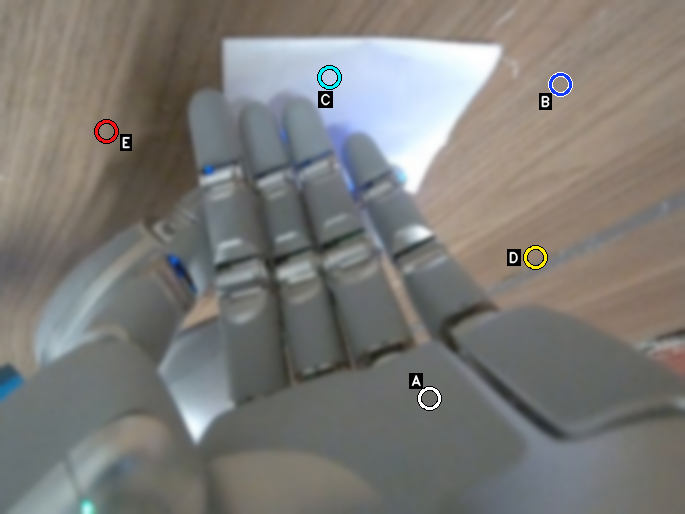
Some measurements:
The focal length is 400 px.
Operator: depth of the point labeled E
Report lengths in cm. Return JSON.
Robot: {"answer_cm": 16.0}
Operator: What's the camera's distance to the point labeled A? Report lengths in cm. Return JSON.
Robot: {"answer_cm": 6.5}
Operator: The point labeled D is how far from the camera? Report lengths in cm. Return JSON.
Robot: {"answer_cm": 31.3}
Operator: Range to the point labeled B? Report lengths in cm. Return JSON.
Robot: {"answer_cm": 19.3}
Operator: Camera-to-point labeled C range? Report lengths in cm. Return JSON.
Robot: {"answer_cm": 16.2}
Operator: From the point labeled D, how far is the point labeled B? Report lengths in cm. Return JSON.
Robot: {"answer_cm": 14.3}
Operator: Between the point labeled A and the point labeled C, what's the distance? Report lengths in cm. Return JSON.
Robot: {"answer_cm": 13.0}
